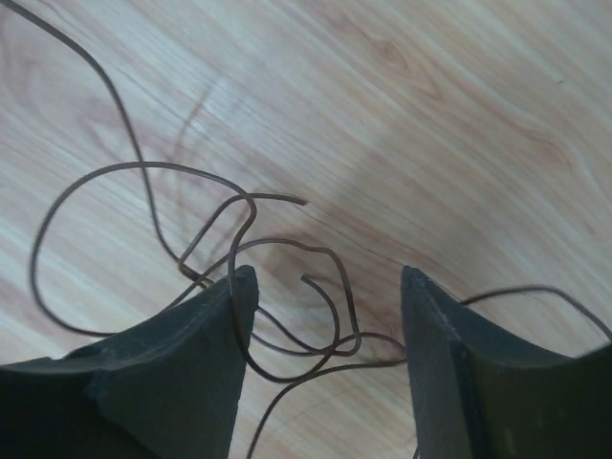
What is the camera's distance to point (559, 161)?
131mm

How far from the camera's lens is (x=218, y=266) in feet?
0.543

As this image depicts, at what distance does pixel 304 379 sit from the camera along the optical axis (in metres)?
0.175

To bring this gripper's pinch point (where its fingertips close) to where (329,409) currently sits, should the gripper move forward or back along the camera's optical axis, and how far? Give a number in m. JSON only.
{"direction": "forward", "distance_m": 0.028}

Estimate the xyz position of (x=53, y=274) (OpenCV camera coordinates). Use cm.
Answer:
(-10.6, 1.9, 18.1)

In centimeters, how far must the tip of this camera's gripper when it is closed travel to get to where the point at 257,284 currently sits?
2.6

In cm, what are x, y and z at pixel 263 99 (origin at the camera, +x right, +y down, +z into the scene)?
(-1.4, -4.5, 14.3)

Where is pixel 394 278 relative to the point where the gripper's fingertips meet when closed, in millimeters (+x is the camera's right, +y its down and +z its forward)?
(27, 2, 4)

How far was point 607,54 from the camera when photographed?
0.119 meters

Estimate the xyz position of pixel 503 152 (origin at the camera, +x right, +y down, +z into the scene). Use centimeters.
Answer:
(6.7, -2.6, 13.3)

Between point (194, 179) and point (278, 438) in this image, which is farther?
point (278, 438)

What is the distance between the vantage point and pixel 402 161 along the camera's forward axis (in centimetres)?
14.0

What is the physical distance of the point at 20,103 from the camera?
0.160m

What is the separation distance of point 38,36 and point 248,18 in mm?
76

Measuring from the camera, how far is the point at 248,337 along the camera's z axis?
5.38 inches

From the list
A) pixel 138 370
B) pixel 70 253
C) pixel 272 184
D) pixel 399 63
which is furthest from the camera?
pixel 70 253

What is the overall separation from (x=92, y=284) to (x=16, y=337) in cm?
5.0

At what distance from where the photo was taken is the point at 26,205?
0.173 meters

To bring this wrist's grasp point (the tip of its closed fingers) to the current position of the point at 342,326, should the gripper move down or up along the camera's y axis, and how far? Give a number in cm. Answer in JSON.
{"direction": "down", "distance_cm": 2.2}

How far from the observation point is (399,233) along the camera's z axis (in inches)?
5.84

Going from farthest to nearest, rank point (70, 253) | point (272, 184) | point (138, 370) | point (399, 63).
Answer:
point (70, 253) > point (272, 184) > point (399, 63) > point (138, 370)

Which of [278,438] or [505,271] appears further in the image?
[278,438]

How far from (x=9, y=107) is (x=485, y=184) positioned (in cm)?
17.6

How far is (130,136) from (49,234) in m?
0.057

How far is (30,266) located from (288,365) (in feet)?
0.382

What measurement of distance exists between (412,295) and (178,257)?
96mm
